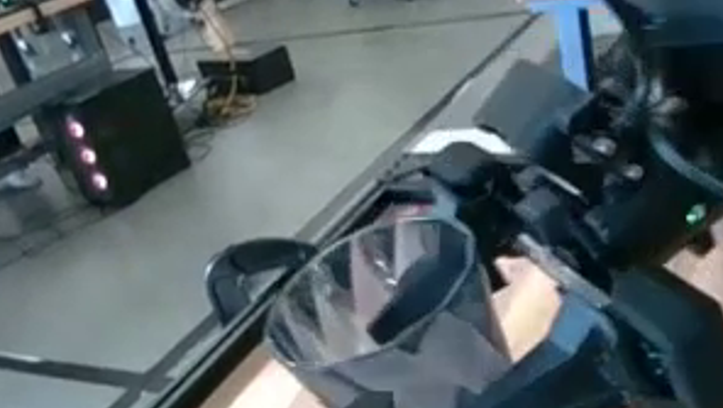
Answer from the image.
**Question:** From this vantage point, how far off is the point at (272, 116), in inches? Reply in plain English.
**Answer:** From the lens, the point at (272, 116) is about 193.3in away.

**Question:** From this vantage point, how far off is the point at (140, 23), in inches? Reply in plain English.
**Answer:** From the lens, the point at (140, 23) is about 199.4in away.

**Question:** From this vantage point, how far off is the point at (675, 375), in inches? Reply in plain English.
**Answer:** From the lens, the point at (675, 375) is about 10.3in away.

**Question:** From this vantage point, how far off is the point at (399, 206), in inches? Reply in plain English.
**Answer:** From the lens, the point at (399, 206) is about 33.9in away.

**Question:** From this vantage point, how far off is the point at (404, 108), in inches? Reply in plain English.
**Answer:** From the lens, the point at (404, 108) is about 173.3in away.

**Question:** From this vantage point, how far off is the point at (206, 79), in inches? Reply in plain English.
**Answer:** From the lens, the point at (206, 79) is about 214.8in away.

